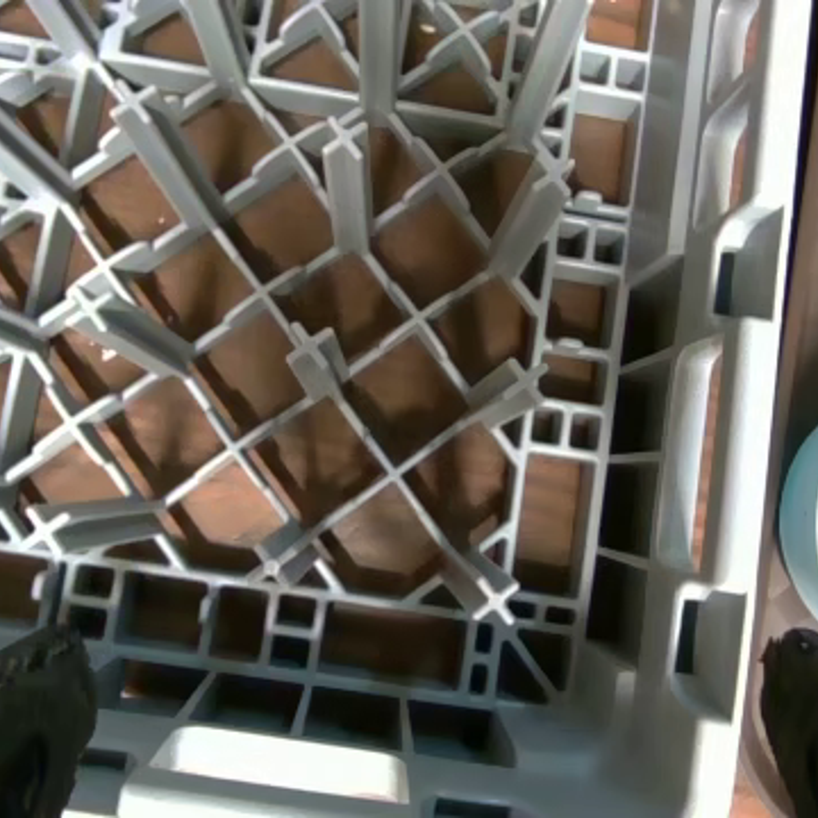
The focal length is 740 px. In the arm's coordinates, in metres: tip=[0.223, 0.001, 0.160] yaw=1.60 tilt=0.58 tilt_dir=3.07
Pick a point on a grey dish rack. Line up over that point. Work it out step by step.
Grey dish rack: pixel (564, 714)
Spot straight below the gripper: (383, 563)
Error right in the picture ≈ 0.060 m
Error up in the picture ≈ -0.047 m
Picture right, in the arm's axes = (cos(yaw), sin(yaw)) = (cos(1.60), sin(1.60)) = (-0.029, 1.000)
Picture up, in the arm's axes = (-sin(yaw), cos(yaw)) = (-1.000, -0.029)
Move = error right × picture right + error up × picture up = 0.060 × (-0.029, 1.000) + (-0.047) × (-1.000, -0.029) = (0.045, 0.061) m
Target = tip + move = (0.223, 0.001) + (0.045, 0.061) = (0.268, 0.062) m
Length of the move = √(0.045² + 0.061²) = 0.076 m
Lined up already (within 0.02 m)? 0.076 ≥ 0.02, so no
